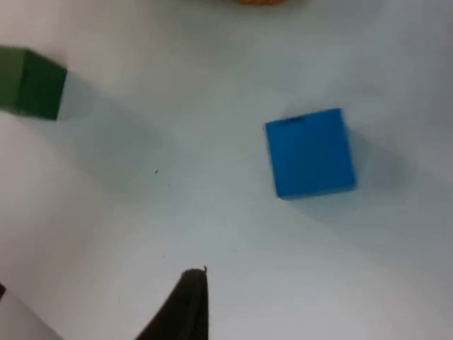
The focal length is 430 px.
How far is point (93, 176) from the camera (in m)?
0.359
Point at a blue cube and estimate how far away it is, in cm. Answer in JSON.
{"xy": [310, 151], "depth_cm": 26.7}
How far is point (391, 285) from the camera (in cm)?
29.2
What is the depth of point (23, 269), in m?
0.364
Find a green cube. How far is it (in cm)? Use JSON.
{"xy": [32, 81], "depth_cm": 34.1}
